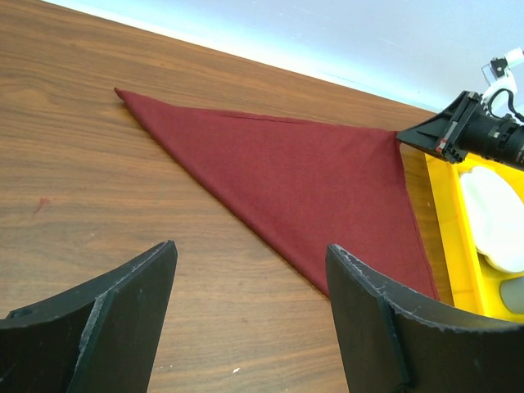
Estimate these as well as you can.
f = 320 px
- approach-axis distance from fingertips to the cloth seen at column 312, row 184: 27 centimetres.
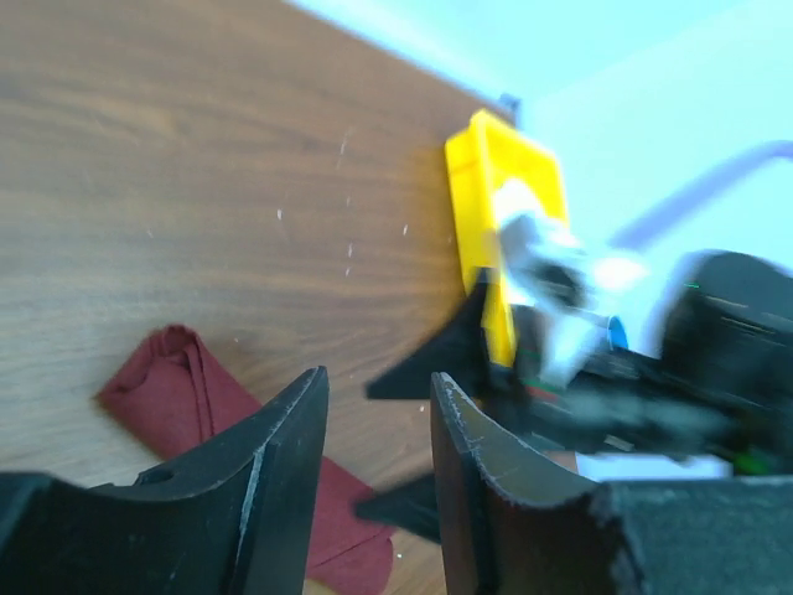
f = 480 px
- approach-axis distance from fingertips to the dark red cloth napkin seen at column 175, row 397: 7 centimetres.
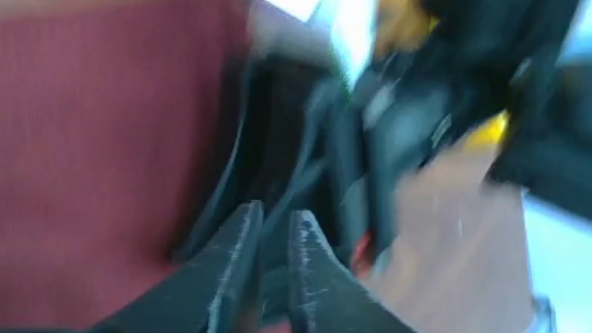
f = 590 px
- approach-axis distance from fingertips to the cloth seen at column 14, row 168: 4 centimetres.
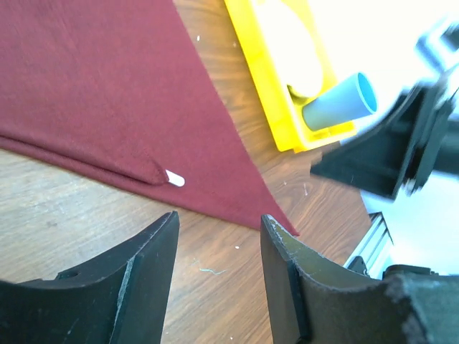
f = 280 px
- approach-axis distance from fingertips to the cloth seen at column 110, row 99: 20 centimetres.
